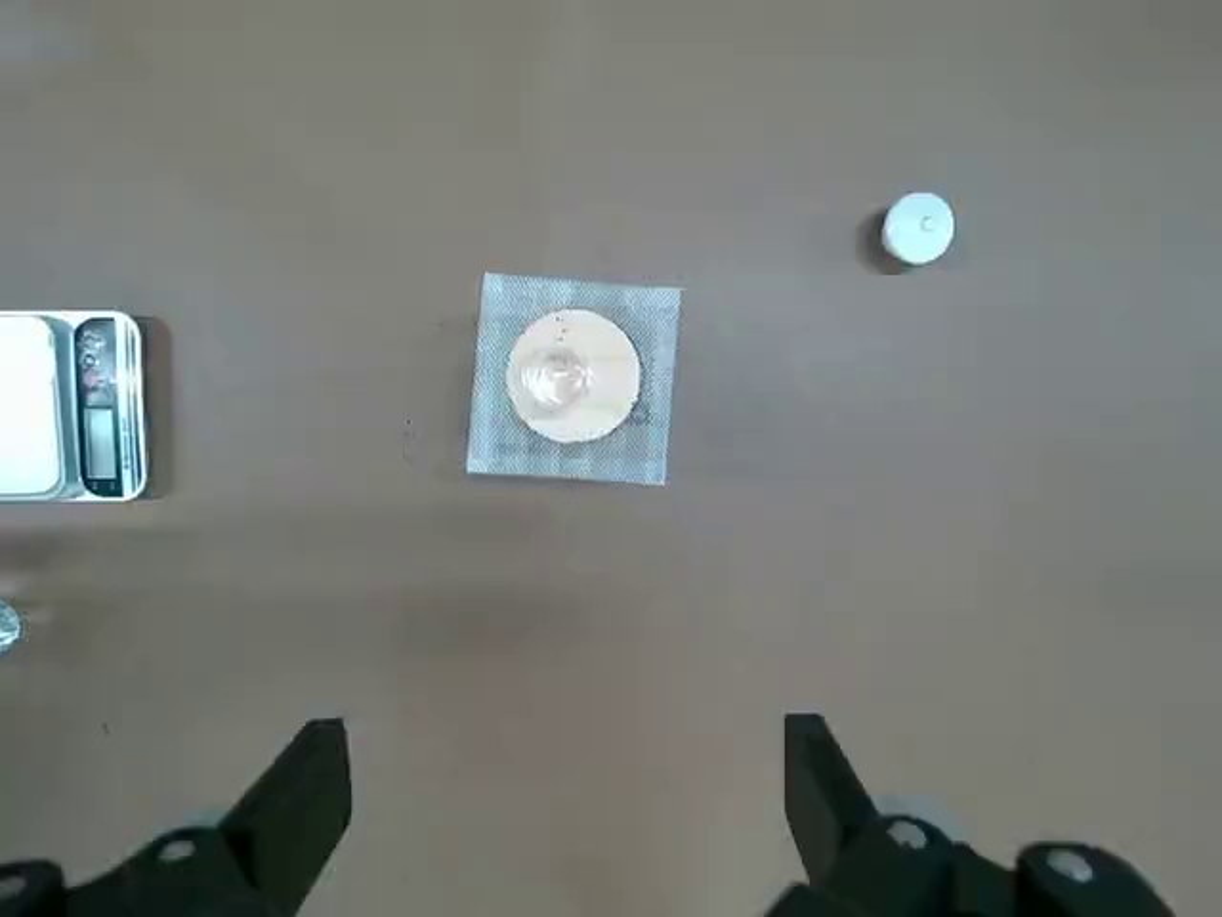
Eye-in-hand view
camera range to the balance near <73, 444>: 570 millimeters
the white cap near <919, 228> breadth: 52 millimeters
